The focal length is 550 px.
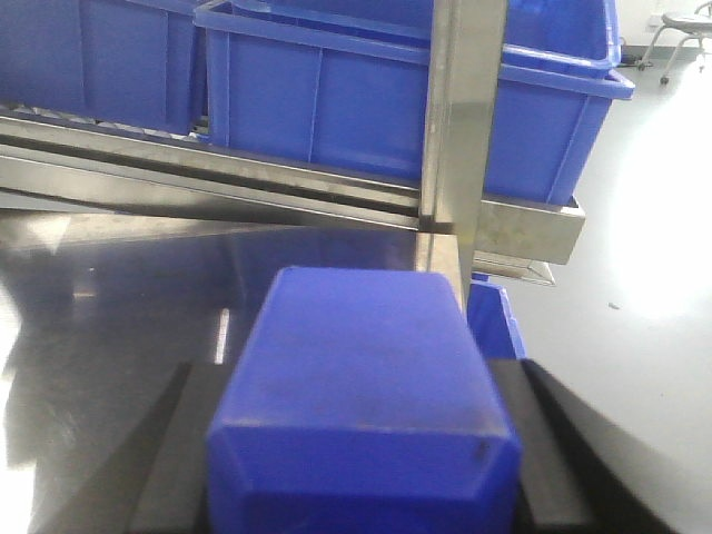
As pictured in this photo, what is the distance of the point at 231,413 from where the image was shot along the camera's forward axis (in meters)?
0.076

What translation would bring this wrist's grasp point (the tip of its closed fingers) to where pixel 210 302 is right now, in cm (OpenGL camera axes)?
(-12.8, -1.7, -36.6)

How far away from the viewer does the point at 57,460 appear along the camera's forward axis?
336 millimetres

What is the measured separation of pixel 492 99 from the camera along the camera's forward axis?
21.44 inches

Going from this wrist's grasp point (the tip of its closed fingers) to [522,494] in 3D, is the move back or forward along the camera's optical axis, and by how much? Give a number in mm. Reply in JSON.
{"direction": "back", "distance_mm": 28}

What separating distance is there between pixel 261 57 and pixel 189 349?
0.354 metres

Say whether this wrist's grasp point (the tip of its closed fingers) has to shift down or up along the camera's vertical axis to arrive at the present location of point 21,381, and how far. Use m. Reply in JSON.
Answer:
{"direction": "down", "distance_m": 0.064}

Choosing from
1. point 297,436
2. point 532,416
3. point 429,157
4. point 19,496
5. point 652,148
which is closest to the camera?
point 297,436

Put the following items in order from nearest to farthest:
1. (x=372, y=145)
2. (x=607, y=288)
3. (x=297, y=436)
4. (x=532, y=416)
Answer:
(x=297, y=436) < (x=532, y=416) < (x=372, y=145) < (x=607, y=288)

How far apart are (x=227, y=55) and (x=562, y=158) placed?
0.404 metres

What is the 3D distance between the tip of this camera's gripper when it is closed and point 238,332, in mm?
344

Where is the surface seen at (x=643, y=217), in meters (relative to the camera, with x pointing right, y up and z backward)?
(1.184, 0.128, -2.292)

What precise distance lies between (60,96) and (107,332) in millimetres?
403

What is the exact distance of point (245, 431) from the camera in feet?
0.244

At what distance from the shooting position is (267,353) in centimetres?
9.3

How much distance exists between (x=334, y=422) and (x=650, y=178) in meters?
2.917

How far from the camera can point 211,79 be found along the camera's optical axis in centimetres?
64.4

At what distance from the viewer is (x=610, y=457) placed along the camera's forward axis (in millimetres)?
85

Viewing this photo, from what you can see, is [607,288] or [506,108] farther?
[607,288]

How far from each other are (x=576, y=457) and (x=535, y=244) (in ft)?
1.977

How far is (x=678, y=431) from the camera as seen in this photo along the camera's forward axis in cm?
136.4

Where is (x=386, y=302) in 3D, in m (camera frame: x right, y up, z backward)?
(0.006, -0.011, -0.110)

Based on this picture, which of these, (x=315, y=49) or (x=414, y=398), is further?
(x=315, y=49)

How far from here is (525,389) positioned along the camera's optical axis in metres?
0.108

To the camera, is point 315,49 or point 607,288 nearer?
point 315,49

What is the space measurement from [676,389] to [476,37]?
52.60 inches

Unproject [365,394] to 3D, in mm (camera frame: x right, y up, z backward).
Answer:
(1, -21, -81)
